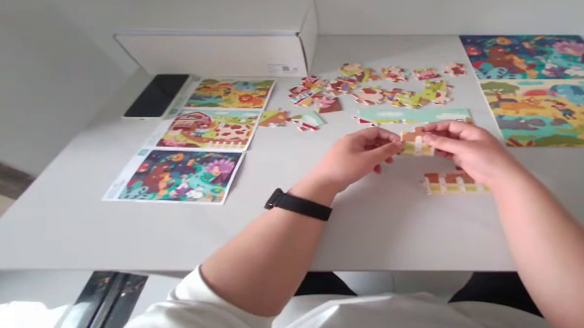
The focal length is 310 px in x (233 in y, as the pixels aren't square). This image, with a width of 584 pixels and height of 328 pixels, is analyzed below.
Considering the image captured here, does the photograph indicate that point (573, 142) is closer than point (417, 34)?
Yes

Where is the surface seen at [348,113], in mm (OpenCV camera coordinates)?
(108, -127, 580)

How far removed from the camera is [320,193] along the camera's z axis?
1.334ft

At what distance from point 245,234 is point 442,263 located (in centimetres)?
25.0

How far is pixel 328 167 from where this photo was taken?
406 mm

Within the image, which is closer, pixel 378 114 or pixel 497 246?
pixel 497 246

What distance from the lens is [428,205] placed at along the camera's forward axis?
438 mm

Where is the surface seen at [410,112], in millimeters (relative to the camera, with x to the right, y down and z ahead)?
(222, -128, 550)

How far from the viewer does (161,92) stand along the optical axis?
780 mm

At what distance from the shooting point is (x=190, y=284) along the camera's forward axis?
0.36 metres

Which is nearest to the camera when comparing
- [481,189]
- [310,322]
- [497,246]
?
[497,246]

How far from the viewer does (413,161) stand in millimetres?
482

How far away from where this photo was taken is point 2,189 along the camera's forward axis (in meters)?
0.85

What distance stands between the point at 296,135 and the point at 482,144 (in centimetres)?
31.4

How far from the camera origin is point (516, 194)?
1.094ft

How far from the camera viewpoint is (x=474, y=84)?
0.57 metres

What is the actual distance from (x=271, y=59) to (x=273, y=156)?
1.145 ft

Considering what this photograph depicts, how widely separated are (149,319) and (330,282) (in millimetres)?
391

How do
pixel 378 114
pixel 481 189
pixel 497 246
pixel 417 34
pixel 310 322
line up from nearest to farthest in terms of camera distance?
pixel 497 246 < pixel 481 189 < pixel 310 322 < pixel 378 114 < pixel 417 34

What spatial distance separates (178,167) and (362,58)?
488 mm

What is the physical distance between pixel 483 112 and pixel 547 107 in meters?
0.13

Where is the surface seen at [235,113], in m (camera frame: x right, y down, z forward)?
(-0.103, -0.133, 0.632)
